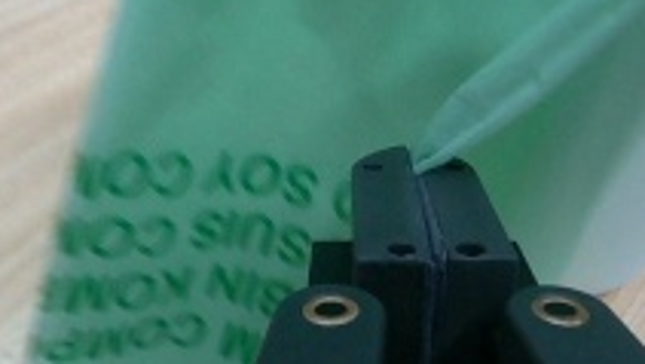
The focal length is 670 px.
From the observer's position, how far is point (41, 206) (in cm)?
19.2

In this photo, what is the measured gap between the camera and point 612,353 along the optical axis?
2.54 inches

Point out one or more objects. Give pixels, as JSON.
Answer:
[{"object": "green bag", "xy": [310, 16]}]

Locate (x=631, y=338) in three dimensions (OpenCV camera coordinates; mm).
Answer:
(32, 16, 67)

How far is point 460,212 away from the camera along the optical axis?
0.090 m

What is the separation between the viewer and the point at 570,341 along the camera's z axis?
6.7 centimetres

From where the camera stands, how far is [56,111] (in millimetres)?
217

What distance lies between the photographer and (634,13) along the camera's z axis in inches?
4.43

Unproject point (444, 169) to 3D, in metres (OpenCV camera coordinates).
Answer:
(0.020, -0.002, 0.110)

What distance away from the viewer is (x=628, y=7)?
112mm

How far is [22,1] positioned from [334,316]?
0.756 ft

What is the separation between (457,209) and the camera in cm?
9.1
